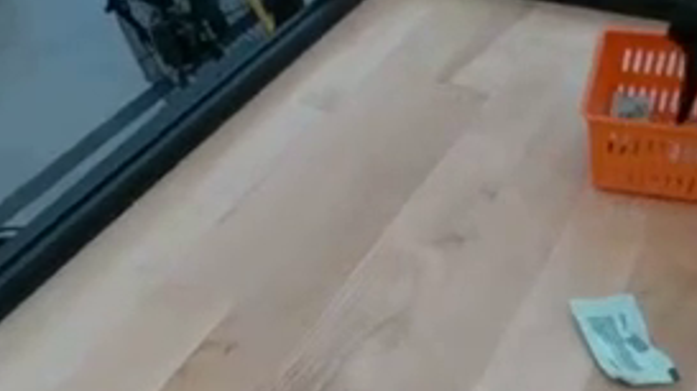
Input: What's the z-distance of point <169, 83> from the camera, in mm? Tell me briefly.
Output: About 2016 millimetres from the camera.
Input: Note to self: check how much farther point <1, 187> is from the camera than point <626, 315>. Answer in mm. Answer in a sentence.
Output: Point <1, 187> is 1610 millimetres farther back.
Input: Please determine how far apart point <8, 113> and point <169, 83> are. Answer in mm. Tell me briefly.
Output: Estimated: 615 millimetres.
Input: Can you tell how far point <8, 113> is from the camera, in mm? Answer in a sentence.
Output: I'd estimate 2335 millimetres.
Input: How far does the camera sit from point <427, 180>, in mm? Tell me briefly.
Output: Maybe 536 millimetres.
